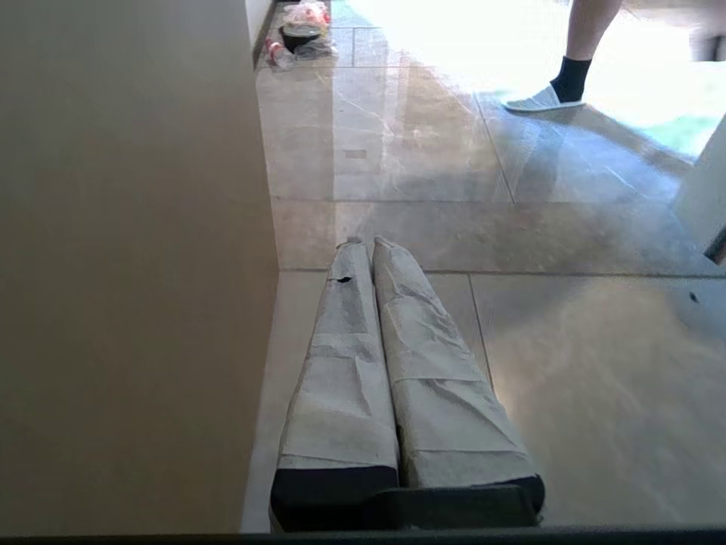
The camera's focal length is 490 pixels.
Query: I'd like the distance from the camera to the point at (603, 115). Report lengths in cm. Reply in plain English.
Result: The point at (603, 115) appears at a camera distance of 159.8 centimeters.
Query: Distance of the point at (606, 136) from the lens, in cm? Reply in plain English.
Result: The distance between the lens and the point at (606, 136) is 150.7 centimeters.
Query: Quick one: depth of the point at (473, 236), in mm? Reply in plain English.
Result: The estimated depth of the point at (473, 236) from the camera is 1162 millimeters.
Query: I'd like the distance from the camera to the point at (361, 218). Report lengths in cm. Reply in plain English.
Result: The estimated depth of the point at (361, 218) from the camera is 119.5 centimeters.
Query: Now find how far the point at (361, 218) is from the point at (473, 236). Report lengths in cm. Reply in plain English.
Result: The direct distance between the point at (473, 236) and the point at (361, 218) works out to 26.7 centimeters.
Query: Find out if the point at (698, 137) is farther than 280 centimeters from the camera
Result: No.
